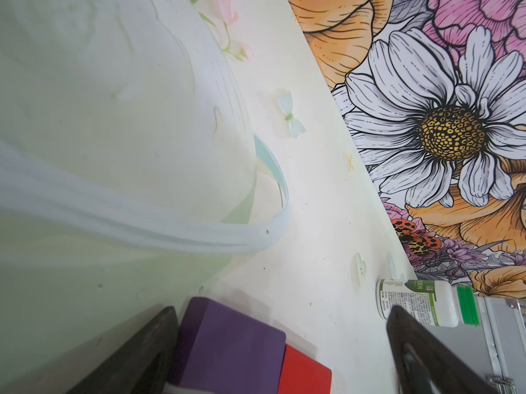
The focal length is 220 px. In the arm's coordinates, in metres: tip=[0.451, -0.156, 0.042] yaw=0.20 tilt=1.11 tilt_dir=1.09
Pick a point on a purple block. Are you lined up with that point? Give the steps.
Purple block: pixel (227, 343)
Going straight down, the gripper lands at: (244, 313)
Error right in the picture ≈ -0.009 m
Error up in the picture ≈ -0.010 m
Picture right, in the arm's axes = (cos(yaw), sin(yaw)) = (cos(0.20), sin(0.20)) = (0.980, 0.199)
Picture up, in the arm's axes = (-sin(yaw), cos(yaw)) = (-0.199, 0.980)
Move = error right × picture right + error up × picture up = -0.009 × (0.980, 0.199) + (-0.010) × (-0.199, 0.980) = (-0.007, -0.012) m
New position = tip + move = (0.451, -0.156) + (-0.007, -0.012) = (0.444, -0.168) m
Length of the move = √((-0.007)² + (-0.012)²) = 0.014 m
Lined up (within 0.02 m)? 0.014 < 0.02, so yes
